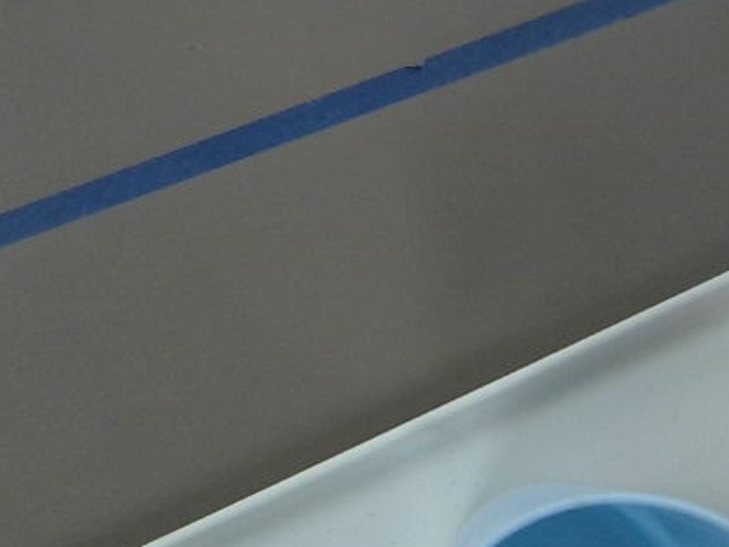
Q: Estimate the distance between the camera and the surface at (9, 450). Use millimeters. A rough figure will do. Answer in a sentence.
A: Relative to the camera, the surface at (9, 450) sits at a depth of 235mm.
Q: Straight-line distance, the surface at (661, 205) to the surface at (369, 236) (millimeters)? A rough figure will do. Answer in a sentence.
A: Going straight from the surface at (661, 205) to the surface at (369, 236) covers 84mm.
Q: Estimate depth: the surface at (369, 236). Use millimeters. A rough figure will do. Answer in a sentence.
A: Along the camera's viewing axis, the surface at (369, 236) is 236mm out.
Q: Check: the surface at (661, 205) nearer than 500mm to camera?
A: yes
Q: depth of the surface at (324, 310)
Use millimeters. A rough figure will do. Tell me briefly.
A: The camera depth at the surface at (324, 310) is 234mm.
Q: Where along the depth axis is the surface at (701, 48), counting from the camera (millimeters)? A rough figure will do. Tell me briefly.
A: The surface at (701, 48) lies at roughly 237mm from the camera.
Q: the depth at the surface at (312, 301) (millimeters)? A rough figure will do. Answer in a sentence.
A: Relative to the camera, the surface at (312, 301) sits at a depth of 235mm.
